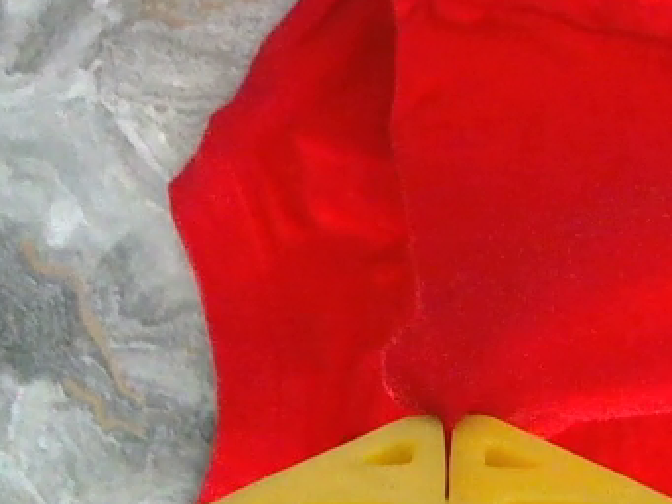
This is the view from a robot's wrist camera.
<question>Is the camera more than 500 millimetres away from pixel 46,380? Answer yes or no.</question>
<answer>no</answer>
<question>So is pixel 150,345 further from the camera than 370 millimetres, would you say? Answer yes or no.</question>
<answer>no</answer>
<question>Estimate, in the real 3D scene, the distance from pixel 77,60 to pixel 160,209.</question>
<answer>55 millimetres</answer>
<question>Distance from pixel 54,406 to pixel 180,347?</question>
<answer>40 millimetres</answer>
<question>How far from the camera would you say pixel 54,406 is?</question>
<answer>252 millimetres</answer>
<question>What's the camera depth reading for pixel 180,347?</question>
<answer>254 millimetres</answer>
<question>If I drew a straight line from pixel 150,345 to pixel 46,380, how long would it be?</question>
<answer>32 millimetres</answer>
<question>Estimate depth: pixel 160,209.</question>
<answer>254 millimetres</answer>
